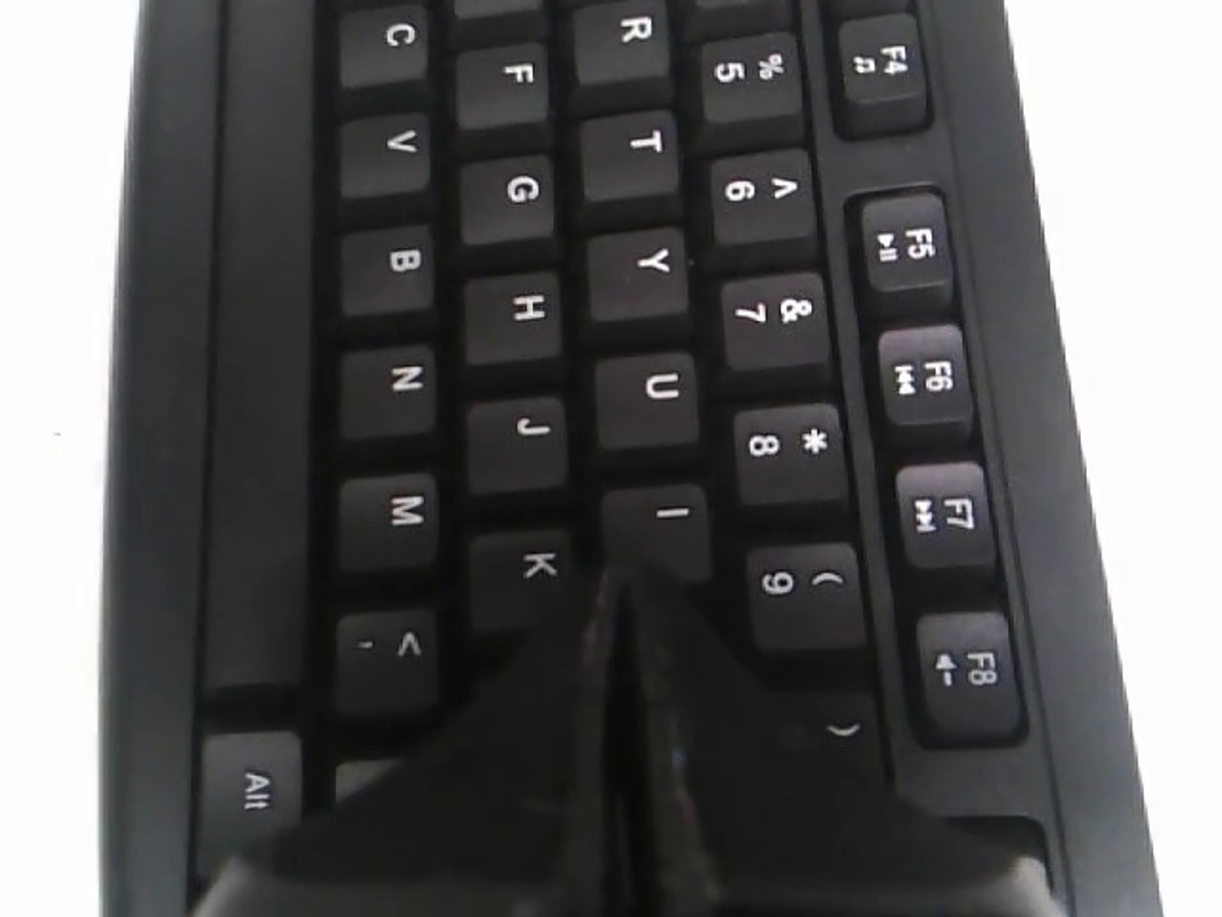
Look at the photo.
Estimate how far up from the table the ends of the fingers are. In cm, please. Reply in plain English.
The drop is 2.5 cm.
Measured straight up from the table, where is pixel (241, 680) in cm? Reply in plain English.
It's 1.8 cm up.
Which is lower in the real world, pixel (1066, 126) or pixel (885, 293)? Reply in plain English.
It's pixel (1066, 126).
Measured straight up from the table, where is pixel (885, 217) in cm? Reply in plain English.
Its height is 2.0 cm.
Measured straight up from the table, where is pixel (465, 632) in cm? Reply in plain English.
It's 2.0 cm up.
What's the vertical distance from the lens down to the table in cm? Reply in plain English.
The camera is at 14.9 cm.
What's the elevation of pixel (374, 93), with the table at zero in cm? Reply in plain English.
It's 1.8 cm up.
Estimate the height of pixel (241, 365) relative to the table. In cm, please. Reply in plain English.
It's 1.7 cm up.
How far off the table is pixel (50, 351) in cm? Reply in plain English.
It's 0.0 cm up.
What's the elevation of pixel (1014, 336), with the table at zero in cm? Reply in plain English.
Its height is 1.7 cm.
